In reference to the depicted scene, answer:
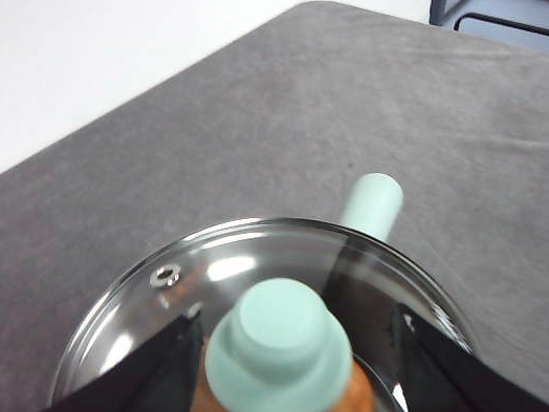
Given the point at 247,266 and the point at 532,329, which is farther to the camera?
the point at 532,329

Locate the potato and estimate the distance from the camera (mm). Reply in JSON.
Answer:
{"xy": [358, 411], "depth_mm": 189}

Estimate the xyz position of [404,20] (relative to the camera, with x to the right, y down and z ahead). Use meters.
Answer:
(0.205, -0.292, 0.744)

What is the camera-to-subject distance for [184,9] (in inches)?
24.16

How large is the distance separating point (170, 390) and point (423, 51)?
66.3cm

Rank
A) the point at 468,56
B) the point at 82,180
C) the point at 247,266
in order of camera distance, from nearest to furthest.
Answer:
the point at 247,266 < the point at 82,180 < the point at 468,56

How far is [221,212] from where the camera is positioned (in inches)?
17.60

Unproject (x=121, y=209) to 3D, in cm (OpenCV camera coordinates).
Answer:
(-14.3, 0.3, 45.4)

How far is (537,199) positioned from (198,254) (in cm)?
35.9

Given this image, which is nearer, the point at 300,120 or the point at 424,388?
the point at 424,388

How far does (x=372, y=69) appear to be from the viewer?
63.4 cm

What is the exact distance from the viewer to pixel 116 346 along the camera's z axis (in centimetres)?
20.1

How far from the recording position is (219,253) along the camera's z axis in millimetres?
234

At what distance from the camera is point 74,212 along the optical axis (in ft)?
1.487

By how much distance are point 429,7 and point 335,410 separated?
1.370 metres

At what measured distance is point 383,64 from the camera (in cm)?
64.3

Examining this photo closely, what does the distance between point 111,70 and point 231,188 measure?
21.9 centimetres

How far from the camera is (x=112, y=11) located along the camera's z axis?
1.745 feet
